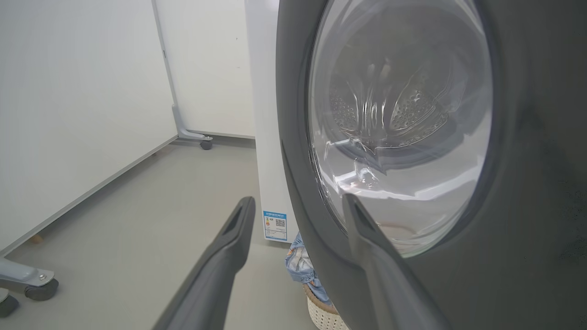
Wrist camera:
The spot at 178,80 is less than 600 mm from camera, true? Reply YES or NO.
NO.
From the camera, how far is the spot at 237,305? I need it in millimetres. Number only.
539
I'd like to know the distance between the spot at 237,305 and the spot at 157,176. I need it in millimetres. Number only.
765
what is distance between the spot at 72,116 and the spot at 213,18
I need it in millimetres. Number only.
683
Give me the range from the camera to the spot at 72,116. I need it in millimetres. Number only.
707
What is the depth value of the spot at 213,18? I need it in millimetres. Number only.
980
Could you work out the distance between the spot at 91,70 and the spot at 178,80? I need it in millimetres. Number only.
441
